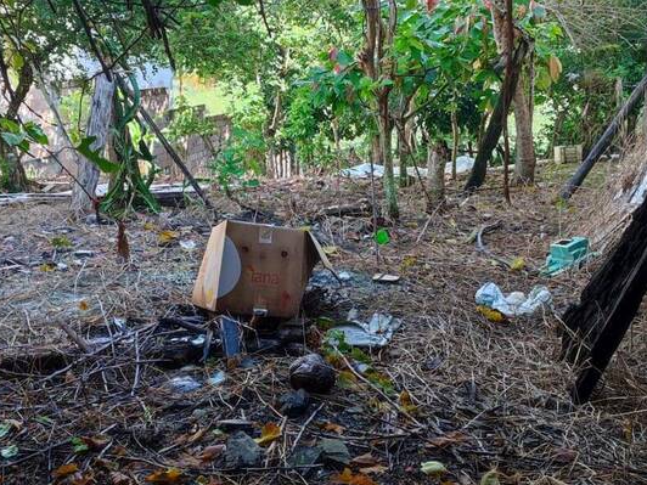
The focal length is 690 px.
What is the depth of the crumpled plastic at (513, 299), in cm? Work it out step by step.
Edge pixels: (474, 295), (550, 300)
True size: about 34.1 cm
Size in the image = sqrt((550 - 474)^2 + (300 - 295)^2) = 76 px
Distance = focal length * true size / size in the image = 690 * 34.1 / 76 = 309.6 cm
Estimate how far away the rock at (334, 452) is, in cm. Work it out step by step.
Edge pixels: (319, 452), (349, 452)
True size: about 8.1 cm
Size in the image = 349 - 319 = 30 px
Distance = focal length * true size / size in the image = 690 * 8.1 / 30 = 186.3 cm
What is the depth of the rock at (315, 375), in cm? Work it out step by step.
Edge pixels: (288, 373), (335, 373)
True size: about 14.6 cm
Size in the image = 335 - 288 = 47 px
Distance = focal length * true size / size in the image = 690 * 14.6 / 47 = 214.3 cm
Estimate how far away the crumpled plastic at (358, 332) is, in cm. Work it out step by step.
Edge pixels: (327, 330), (396, 330)
True size: about 26.8 cm
Size in the image = 396 - 327 = 69 px
Distance = focal length * true size / size in the image = 690 * 26.8 / 69 = 268.0 cm
